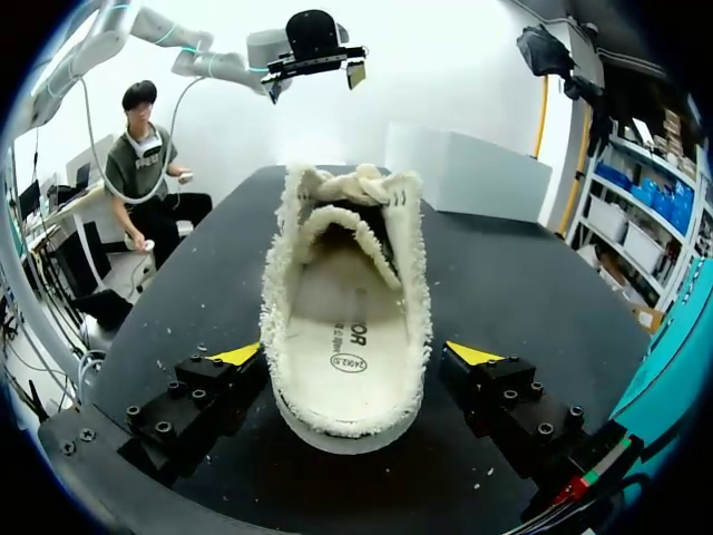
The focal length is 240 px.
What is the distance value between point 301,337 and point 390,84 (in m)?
1.46

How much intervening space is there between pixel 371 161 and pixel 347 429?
147.9 cm

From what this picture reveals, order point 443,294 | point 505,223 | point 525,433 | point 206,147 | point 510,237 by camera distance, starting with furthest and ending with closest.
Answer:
point 206,147 → point 505,223 → point 510,237 → point 443,294 → point 525,433

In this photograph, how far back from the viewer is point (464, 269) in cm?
24.0

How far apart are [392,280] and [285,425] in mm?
105

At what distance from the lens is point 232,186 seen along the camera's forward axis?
4.351 feet

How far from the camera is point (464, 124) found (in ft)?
3.97

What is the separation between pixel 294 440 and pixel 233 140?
1.55m

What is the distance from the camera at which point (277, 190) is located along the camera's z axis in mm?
424

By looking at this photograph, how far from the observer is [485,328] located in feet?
0.55

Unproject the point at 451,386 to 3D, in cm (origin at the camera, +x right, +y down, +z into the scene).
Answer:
(4.1, 5.4, 8.9)

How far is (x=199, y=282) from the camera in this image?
7.19 inches

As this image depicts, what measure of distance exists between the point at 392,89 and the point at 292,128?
633 mm

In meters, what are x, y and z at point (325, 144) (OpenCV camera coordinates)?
(-0.200, -0.717, 1.269)

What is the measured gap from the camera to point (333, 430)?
0.07 metres

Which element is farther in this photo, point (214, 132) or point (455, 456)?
point (214, 132)

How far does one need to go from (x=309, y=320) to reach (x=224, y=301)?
9.5 centimetres

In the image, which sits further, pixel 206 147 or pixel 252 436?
pixel 206 147

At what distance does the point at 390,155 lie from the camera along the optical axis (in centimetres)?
63.2

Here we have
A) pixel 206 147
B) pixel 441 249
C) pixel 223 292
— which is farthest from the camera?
pixel 206 147

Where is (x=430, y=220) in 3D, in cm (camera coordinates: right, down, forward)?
(10.9, -6.9, 34.8)

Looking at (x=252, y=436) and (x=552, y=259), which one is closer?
(x=252, y=436)

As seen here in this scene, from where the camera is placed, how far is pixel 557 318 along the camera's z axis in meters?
0.18
